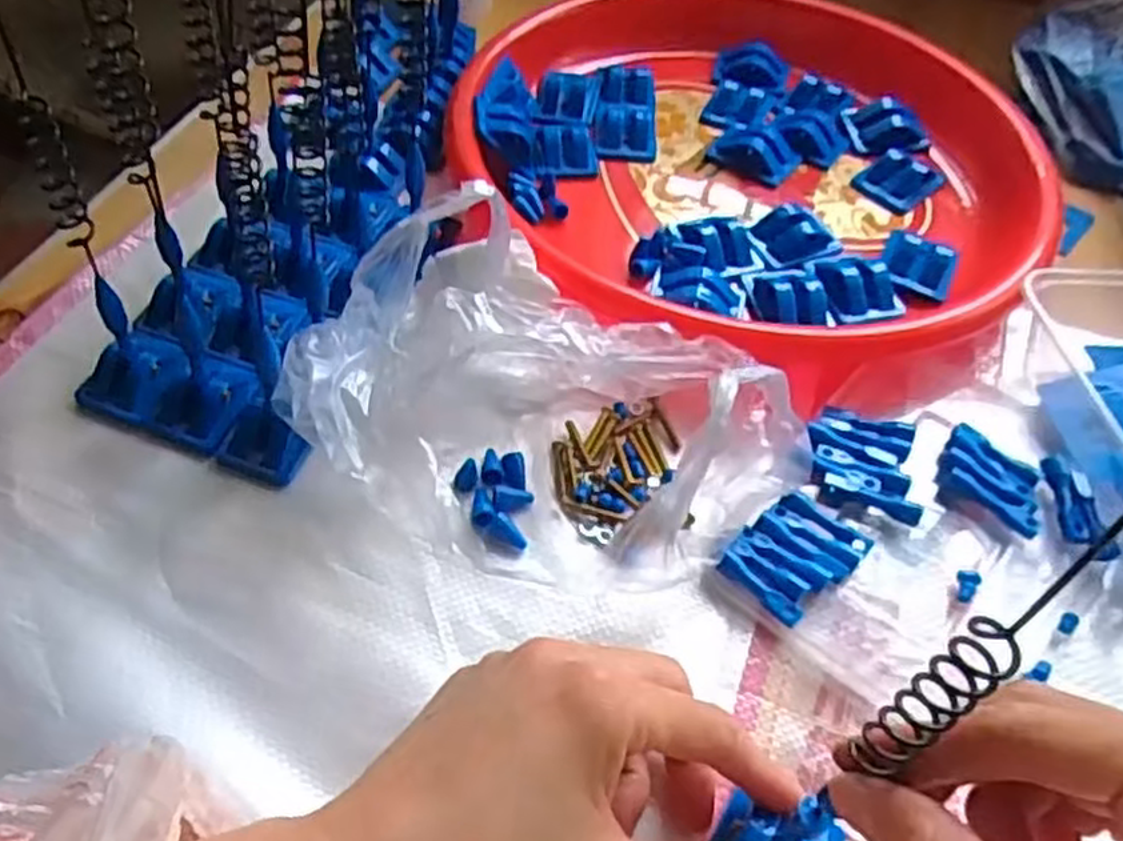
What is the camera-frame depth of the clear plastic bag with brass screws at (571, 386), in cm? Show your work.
Edge pixels: (359, 259), (758, 513)
Real span across the view ~ 18.3 cm
Span in the image = sqrt((758 - 359)**2 + (513 - 259)**2) = 473 px
Focal length ~ 900 px
Distance = focal length * real span / span in the image = 900 * 18.3 / 473 = 34.8 cm
